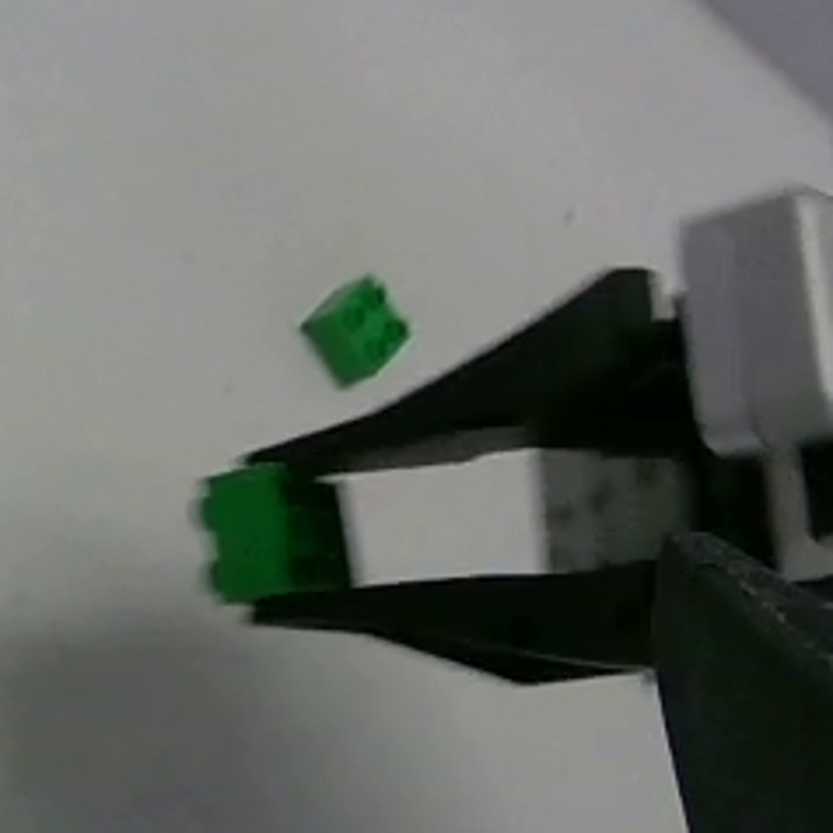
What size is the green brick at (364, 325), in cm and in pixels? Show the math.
True size ≈ 3.6 cm
Edges: (319, 357), (391, 308)
Apparent size = √((391 - 319)² + (357 - 308)²) = 87 px
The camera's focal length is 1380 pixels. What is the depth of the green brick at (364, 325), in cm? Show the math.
Depth = focal length · true size / apparent size = 1380 · 3.6 / 87 = 57.1 cm
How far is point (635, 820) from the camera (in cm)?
61.3
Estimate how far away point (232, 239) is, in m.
0.537
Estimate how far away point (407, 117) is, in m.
0.630
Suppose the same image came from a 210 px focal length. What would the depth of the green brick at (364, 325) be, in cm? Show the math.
Depth = focal length · true size / apparent size = 210 · 3.6 / 87 = 8.7 cm
